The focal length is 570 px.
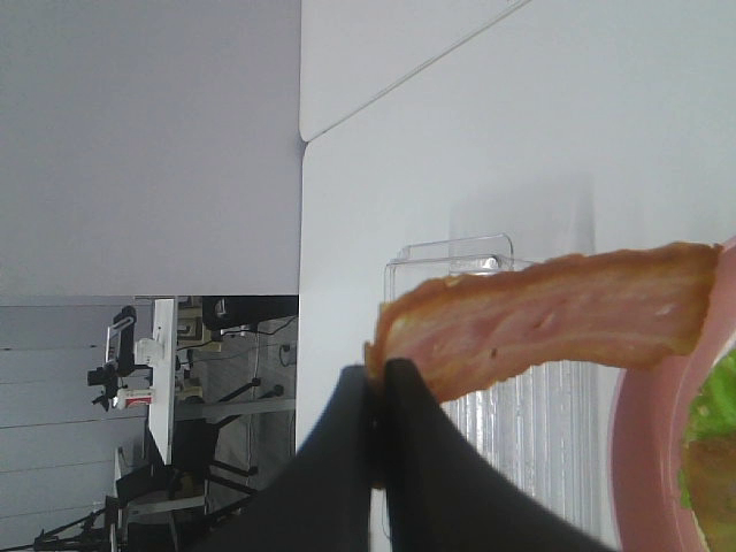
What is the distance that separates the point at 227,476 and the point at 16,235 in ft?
11.005

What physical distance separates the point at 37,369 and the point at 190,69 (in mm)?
4072

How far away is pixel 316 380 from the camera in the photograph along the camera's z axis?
2.202ft

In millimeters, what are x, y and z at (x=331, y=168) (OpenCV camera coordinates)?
(-41, -99, 660)

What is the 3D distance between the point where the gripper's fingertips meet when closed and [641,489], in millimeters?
182

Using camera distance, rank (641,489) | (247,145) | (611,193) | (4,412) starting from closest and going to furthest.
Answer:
1. (641,489)
2. (611,193)
3. (247,145)
4. (4,412)

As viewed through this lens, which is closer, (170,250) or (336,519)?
(336,519)

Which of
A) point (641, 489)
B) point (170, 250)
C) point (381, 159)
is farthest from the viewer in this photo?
point (170, 250)

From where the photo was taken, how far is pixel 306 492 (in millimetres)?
73

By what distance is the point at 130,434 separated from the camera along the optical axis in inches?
196.76

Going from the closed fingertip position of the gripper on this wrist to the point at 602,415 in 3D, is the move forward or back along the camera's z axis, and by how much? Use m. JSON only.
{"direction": "forward", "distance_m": 0.174}

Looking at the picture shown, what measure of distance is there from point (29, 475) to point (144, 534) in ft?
7.429

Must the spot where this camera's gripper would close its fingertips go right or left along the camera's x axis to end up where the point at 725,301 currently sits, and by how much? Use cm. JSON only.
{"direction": "right", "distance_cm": 13.6}

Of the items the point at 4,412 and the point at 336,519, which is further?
the point at 4,412

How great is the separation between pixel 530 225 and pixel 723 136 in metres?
0.122

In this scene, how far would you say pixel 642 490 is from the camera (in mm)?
244

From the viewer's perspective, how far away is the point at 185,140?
701 mm

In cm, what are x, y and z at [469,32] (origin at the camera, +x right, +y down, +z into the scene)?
(7.5, -16.2, 42.3)

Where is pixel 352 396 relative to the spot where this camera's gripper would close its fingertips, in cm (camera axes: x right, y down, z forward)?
(-0.3, -0.6, -2.0)

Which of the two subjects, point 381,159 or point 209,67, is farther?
point 209,67

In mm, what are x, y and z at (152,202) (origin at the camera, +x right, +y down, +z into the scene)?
(-252, -60, 675)

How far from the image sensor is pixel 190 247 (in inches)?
27.23

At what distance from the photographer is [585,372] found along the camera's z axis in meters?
0.304

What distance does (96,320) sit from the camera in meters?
4.259

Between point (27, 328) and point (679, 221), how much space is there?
14.997ft

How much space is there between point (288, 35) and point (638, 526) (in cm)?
71.2

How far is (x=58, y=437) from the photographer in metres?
4.121
